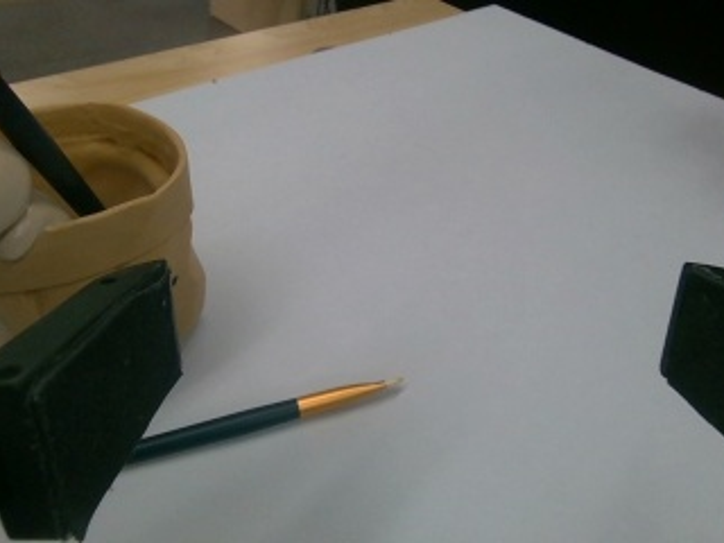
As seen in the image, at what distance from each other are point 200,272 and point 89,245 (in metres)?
0.058

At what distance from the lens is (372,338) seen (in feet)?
0.712

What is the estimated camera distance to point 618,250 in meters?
0.287

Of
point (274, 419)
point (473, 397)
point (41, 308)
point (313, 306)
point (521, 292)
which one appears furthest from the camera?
point (521, 292)

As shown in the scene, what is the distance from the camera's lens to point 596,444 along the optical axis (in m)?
0.195

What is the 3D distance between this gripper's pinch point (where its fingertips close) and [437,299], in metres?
0.130

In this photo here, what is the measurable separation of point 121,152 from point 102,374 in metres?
0.139

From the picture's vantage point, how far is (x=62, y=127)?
0.172 m

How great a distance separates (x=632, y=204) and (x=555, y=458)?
0.206 meters

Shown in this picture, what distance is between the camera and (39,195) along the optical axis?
12.9cm

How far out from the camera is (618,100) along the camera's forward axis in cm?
43.3

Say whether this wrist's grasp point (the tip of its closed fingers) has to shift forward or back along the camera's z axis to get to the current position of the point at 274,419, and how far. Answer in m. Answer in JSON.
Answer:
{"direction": "forward", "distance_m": 0.068}

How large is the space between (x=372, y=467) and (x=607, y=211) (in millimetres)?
233

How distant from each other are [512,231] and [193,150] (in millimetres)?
195

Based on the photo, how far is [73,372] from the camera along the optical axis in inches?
2.45

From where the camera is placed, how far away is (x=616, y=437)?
0.199 m

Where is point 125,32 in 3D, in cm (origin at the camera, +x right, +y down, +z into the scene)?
(-92.4, -93.4, 191.9)

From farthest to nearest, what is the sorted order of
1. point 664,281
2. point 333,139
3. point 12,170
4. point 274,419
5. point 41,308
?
point 333,139 → point 664,281 → point 274,419 → point 41,308 → point 12,170

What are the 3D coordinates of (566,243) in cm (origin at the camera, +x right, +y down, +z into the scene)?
(11.9, -1.6, 28.4)

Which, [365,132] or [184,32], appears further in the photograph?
[184,32]

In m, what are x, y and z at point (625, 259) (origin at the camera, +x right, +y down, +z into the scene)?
(0.153, -0.007, 0.282)

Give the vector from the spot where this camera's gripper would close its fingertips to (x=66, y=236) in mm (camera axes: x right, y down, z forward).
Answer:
(-90, -11, 20)

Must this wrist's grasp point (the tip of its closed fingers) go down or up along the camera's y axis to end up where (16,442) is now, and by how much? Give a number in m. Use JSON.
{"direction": "down", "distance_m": 0.018}

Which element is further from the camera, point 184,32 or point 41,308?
point 184,32

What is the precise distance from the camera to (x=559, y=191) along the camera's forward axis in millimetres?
321

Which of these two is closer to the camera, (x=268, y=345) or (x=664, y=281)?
(x=268, y=345)

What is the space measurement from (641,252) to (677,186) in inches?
3.87
